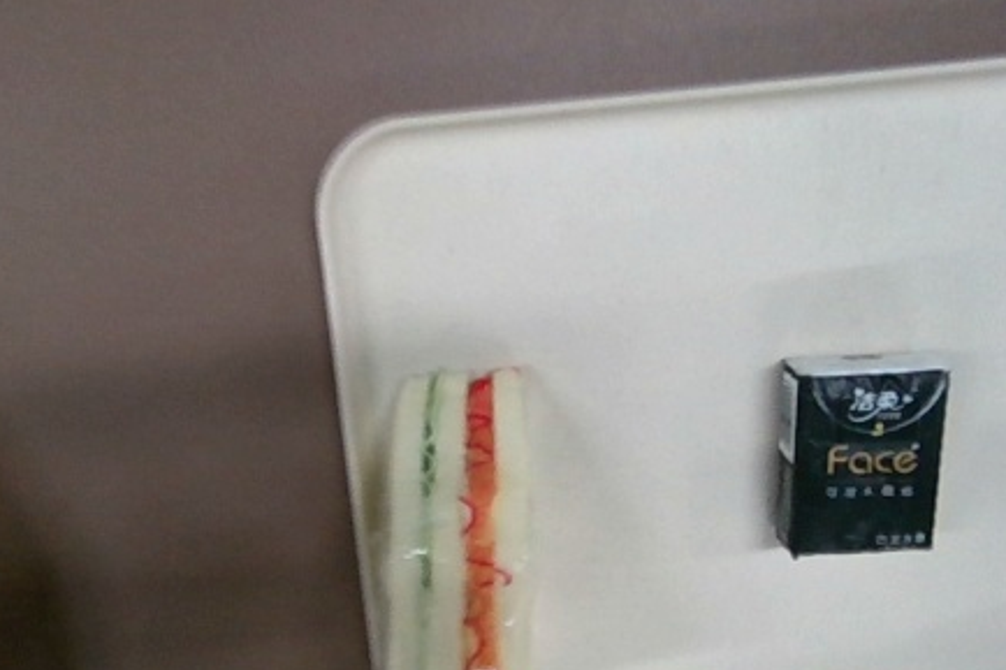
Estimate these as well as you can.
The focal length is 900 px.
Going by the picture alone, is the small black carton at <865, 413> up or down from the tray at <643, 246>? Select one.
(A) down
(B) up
A
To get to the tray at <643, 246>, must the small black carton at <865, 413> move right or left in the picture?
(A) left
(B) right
A
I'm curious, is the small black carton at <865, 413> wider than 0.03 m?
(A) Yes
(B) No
A
